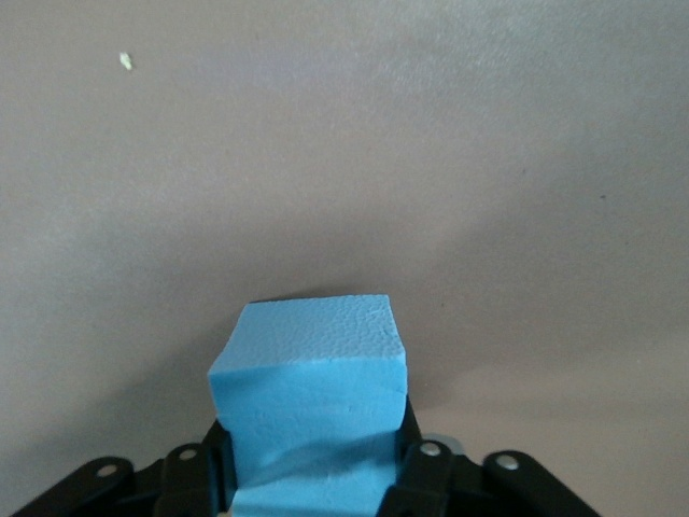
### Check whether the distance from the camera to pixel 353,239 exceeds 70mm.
Yes

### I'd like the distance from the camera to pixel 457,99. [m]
Maybe 0.154m.

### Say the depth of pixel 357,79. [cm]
Estimated at 15.2cm.

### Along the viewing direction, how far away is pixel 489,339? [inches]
I'd estimate 7.1in.

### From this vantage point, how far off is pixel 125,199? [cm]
That's 16.2cm.

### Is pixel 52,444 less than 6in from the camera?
No

